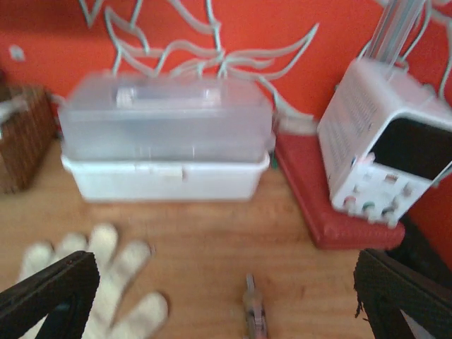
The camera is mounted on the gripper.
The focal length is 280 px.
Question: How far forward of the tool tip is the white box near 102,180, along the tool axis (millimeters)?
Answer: 234mm

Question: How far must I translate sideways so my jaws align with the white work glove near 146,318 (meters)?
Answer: 0.079m to the left

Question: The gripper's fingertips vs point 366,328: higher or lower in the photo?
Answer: higher

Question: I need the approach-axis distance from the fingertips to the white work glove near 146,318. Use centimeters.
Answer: 10.0cm

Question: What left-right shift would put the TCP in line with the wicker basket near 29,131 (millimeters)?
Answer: 286mm to the left

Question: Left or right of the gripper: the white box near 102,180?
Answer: left

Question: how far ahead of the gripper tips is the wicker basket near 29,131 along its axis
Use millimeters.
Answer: 297mm

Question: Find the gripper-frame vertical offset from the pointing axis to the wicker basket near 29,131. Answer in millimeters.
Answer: 56mm down

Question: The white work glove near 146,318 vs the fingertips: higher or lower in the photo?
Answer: lower

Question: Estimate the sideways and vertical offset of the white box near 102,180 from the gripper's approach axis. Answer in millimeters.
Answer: 161mm to the left and 100mm down

